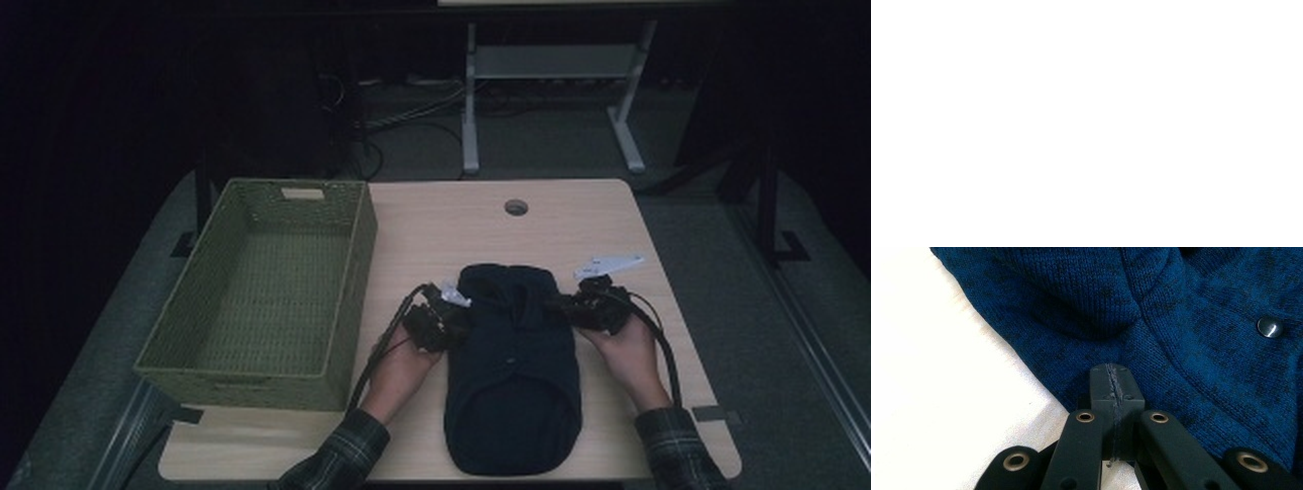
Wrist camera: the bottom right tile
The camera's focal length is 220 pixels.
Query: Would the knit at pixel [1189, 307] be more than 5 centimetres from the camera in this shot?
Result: yes
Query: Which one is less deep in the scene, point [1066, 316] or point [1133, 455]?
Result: point [1133, 455]
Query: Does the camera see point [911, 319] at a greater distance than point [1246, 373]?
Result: yes
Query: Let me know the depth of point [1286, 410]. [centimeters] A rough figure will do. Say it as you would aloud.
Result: ten centimetres
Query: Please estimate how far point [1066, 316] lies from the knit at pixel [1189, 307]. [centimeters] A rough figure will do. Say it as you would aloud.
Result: seven centimetres
